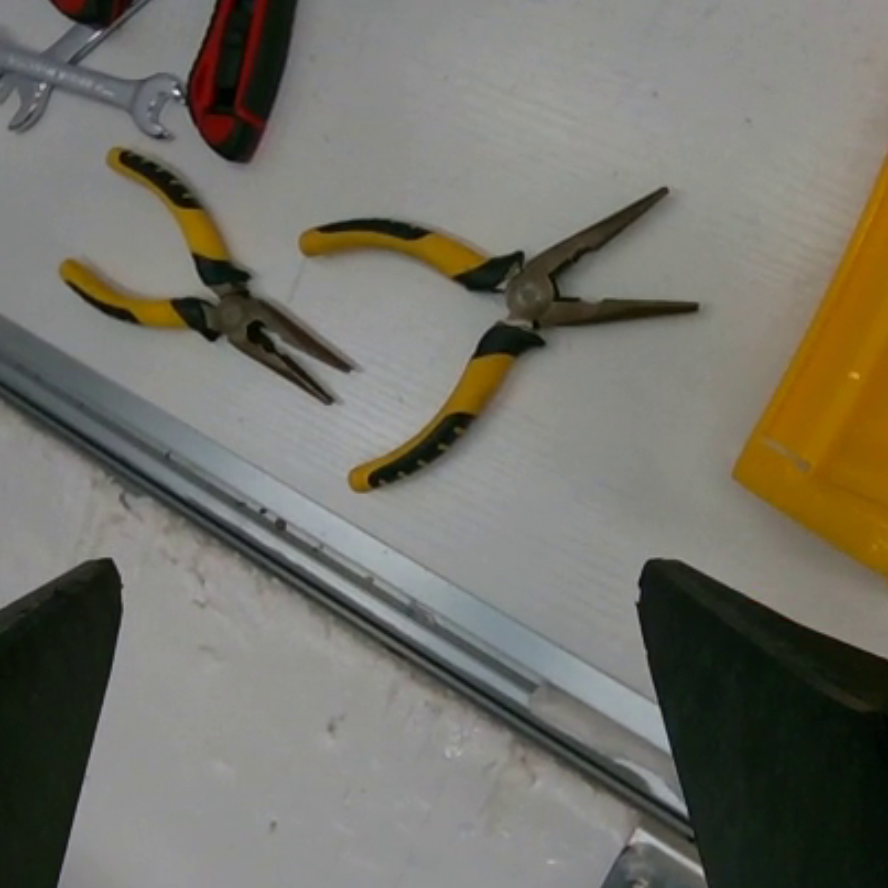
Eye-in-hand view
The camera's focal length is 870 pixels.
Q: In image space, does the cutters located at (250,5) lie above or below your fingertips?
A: Above
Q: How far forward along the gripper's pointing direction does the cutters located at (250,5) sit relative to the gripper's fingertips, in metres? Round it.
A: 0.30m
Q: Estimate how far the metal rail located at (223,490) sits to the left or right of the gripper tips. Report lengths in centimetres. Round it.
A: 7cm left
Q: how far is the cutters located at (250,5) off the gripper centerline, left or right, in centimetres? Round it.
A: 5cm left
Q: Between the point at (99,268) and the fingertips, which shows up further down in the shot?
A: The fingertips
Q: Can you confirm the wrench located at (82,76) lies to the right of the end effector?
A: No
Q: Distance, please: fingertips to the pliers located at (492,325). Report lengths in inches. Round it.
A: 8in
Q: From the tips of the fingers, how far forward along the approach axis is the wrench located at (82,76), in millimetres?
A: 334mm
